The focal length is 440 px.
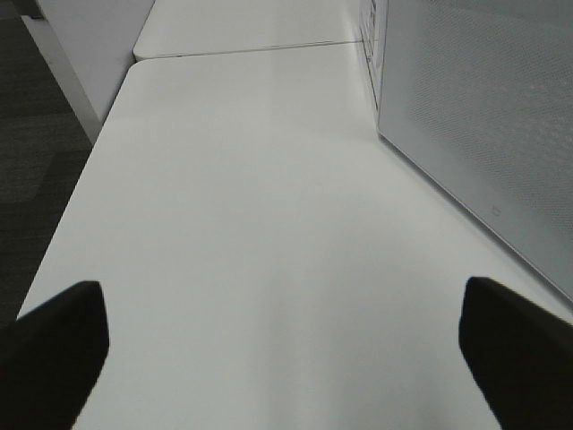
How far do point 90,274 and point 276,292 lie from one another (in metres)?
0.186

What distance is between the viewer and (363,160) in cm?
51.0

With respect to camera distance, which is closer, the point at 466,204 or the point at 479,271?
the point at 479,271

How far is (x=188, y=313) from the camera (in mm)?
398

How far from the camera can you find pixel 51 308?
0.098 metres

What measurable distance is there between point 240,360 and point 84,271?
18.9cm

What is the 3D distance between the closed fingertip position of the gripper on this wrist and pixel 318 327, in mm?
270

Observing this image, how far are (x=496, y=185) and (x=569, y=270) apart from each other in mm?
86

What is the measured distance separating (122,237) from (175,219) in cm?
5.7

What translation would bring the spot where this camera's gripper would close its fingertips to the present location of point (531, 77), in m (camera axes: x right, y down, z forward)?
(0.170, -0.113, 0.187)

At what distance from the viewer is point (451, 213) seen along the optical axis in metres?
0.446

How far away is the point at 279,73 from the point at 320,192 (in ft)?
0.800

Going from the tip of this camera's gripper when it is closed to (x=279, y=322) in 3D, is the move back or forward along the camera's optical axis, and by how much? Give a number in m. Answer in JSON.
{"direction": "forward", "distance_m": 0.263}

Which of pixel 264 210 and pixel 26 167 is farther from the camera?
pixel 26 167

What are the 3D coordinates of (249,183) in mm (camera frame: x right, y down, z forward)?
(-41, -14, 504)

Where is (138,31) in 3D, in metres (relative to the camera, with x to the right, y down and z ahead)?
(-0.251, -0.280, 0.762)

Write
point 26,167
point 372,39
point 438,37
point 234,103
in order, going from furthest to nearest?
point 26,167, point 234,103, point 372,39, point 438,37

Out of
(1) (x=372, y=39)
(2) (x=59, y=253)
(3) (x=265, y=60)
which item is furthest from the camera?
(3) (x=265, y=60)

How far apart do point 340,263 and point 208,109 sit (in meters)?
0.306

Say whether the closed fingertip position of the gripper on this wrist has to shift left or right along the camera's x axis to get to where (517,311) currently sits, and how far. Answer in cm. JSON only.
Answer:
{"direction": "right", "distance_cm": 5.1}

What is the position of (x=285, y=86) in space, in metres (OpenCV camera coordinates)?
(0.001, -0.154, 0.625)

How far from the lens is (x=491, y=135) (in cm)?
36.3

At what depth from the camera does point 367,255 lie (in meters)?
0.422

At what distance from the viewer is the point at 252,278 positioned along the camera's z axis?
417 millimetres

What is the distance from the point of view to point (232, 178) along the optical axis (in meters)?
0.511

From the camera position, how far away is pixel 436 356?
0.352 metres
